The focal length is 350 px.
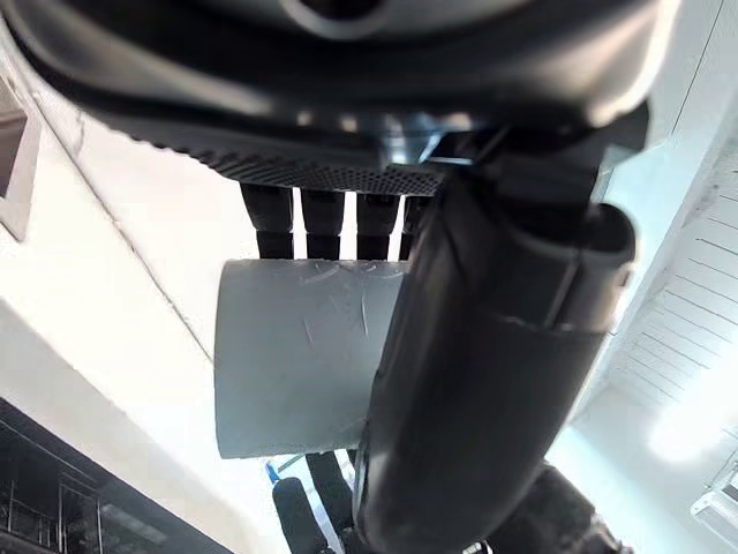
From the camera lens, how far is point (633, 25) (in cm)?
4.4

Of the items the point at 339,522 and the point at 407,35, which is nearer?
the point at 407,35

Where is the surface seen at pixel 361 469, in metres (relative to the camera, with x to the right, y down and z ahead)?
(-0.005, 0.045, 0.087)

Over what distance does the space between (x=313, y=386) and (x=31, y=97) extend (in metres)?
0.755

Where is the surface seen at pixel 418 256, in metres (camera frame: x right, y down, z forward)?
(0.006, -0.006, 0.063)

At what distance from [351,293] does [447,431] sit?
2.53 inches

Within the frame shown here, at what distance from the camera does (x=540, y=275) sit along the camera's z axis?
1.87 inches

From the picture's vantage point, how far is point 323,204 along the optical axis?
4.89 inches

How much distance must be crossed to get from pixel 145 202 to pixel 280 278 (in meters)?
0.783

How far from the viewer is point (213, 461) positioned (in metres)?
0.431

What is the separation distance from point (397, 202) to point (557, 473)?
0.090 meters

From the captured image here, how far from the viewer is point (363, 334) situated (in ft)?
0.372

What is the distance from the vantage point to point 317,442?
4.15 inches

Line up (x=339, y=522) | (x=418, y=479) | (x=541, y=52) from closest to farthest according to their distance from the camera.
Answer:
1. (x=541, y=52)
2. (x=418, y=479)
3. (x=339, y=522)

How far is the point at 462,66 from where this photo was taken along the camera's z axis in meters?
0.047

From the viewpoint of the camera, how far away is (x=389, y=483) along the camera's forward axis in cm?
7.5

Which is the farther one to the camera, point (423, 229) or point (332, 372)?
point (332, 372)

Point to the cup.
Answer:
(300, 351)
